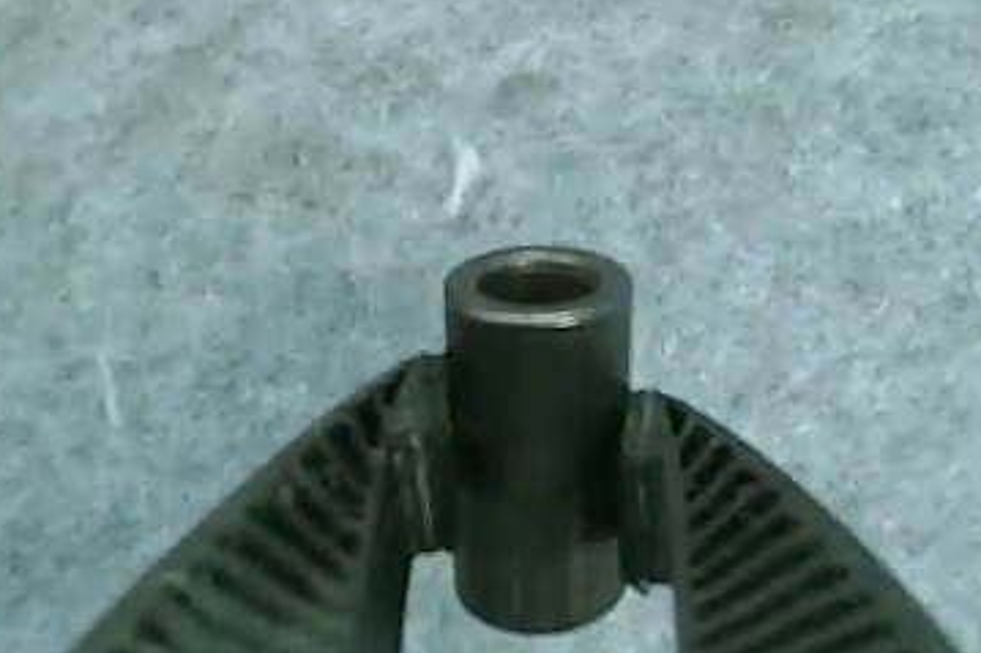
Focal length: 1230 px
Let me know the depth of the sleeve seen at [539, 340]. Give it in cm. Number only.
11.4

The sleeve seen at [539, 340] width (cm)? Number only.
1.6

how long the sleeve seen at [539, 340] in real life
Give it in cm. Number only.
3.8

